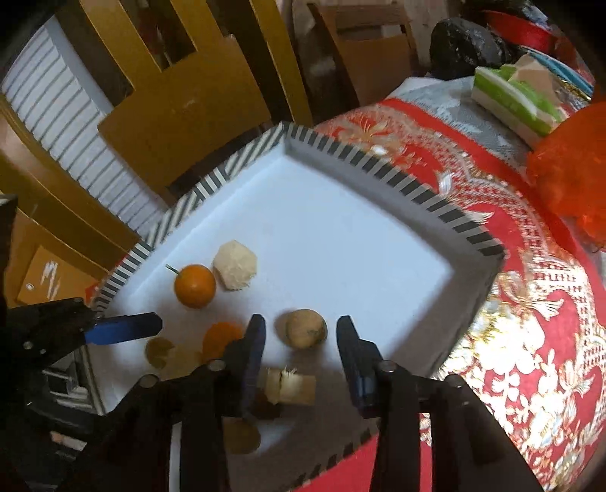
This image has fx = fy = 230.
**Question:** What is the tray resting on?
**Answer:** It is on a table covered with a red, patterned cloth.

**Question:** I'd like to know the distance between the round tan fruit at (x=306, y=328) and the spot at pixel (x=440, y=424). Answer in a sentence.
**Answer:** As the crow flies, the round tan fruit at (x=306, y=328) to the spot at pixel (x=440, y=424) is 8.9 cm.

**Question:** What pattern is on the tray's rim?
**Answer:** Stripes

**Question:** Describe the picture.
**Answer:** A black gripper reaches over a white tray holding small orange fruit, round tan items and pale chunky pieces, with wooden chairs nearby.

**Question:** Estimate how far from the lens the spot at pixel (x=252, y=103) is. Answer in a sentence.
**Answer:** Along the camera's viewing axis, the spot at pixel (x=252, y=103) is 48.2 cm out.

**Question:** How far away does the round tan fruit at (x=306, y=328) sit from the point where this was shot? Answer in a sentence.
**Answer:** Along the camera's viewing axis, the round tan fruit at (x=306, y=328) is 12.8 cm out.

**Question:** At what distance from the camera does the spot at pixel (x=178, y=150) appear? Answer in a sentence.
**Answer:** The camera sees the spot at pixel (x=178, y=150) at a depth of 47.4 cm.

